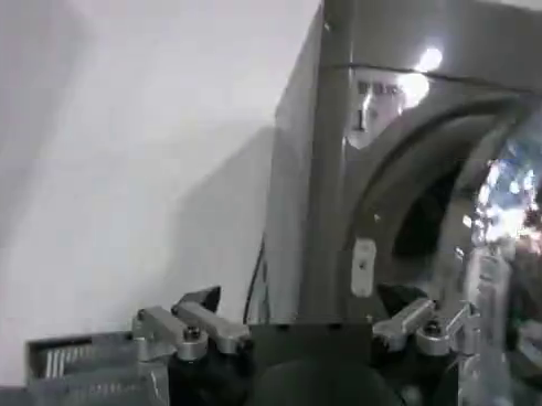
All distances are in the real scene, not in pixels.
[INFO] pixel (173, 106) to pixel (263, 153) straight line: 0.338 m
[INFO] pixel (263, 153) depth: 1.260 m
[INFO] 3D dist pixel (209, 260) to pixel (201, 23): 0.829 m
[INFO] pixel (173, 106) range from camera: 1.242 m
[INFO] distance from pixel (102, 146) to pixel (102, 153): 0.026 m
